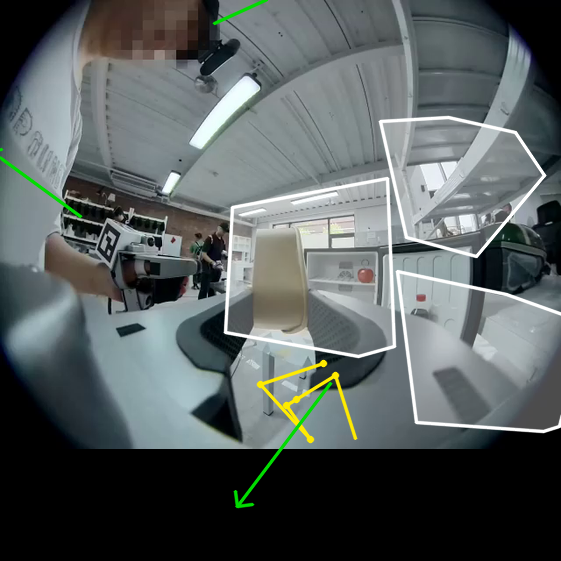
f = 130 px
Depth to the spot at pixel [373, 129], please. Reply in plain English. It's about 1.46 m away.
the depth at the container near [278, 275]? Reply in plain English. 0.10 m or so.
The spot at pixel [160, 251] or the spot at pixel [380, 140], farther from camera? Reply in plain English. That's the spot at pixel [160, 251].
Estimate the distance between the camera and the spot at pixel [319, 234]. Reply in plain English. About 4.50 m.
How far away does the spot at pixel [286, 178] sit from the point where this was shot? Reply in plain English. 2.97 m, roughly.
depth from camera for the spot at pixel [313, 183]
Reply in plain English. Its depth is about 2.82 m.
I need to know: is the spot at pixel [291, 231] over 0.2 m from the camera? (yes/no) no
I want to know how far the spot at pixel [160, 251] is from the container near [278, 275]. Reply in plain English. They're about 4.32 m apart.
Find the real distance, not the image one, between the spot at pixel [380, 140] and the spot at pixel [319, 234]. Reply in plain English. Roughly 3.36 m.
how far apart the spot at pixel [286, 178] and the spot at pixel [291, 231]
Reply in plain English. Roughly 3.04 m in a straight line.
